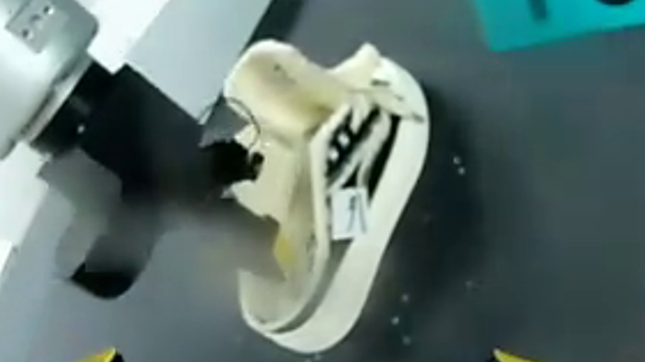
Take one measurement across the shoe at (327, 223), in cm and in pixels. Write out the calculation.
Actual size ≈ 20.2 cm
Edges: (327, 68), (327, 349)
Size in the image = 349 − 68 = 281 px
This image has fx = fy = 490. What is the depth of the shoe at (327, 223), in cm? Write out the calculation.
Distance = focal length × actual size ÷ size in the image = 490 × 20.2 ÷ 281 = 35.2 cm
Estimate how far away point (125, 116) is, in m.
0.24
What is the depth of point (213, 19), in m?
0.63
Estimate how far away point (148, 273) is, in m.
0.50
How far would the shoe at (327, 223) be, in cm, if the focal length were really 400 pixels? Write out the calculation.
Distance = focal length × actual size ÷ size in the image = 400 × 20.2 ÷ 281 = 28.8 cm
